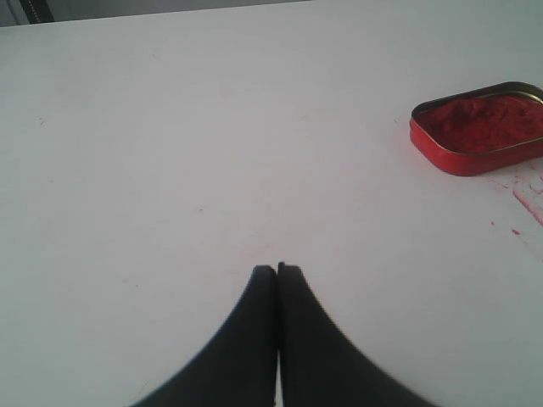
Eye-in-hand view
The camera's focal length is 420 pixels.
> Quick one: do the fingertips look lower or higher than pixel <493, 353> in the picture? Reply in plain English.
The fingertips are higher in the picture.
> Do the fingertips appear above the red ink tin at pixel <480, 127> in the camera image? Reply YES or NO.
NO.
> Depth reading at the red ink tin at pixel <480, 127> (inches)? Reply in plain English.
It's 16.3 inches away.
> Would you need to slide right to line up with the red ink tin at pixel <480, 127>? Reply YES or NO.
YES
